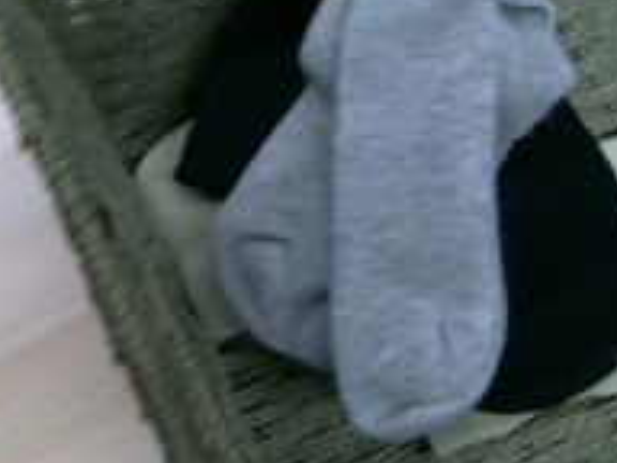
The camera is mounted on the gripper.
Let me know the depth of the spot at (x=351, y=249). In metres, please.
0.172m
how far away is the spot at (x=355, y=262) from the camera in this shot
In metres, please.
0.172m
How far away from the viewer does the spot at (x=236, y=339) sit, in metres?
0.227m
What depth does the camera see the spot at (x=191, y=448) at, in metres?
0.119m
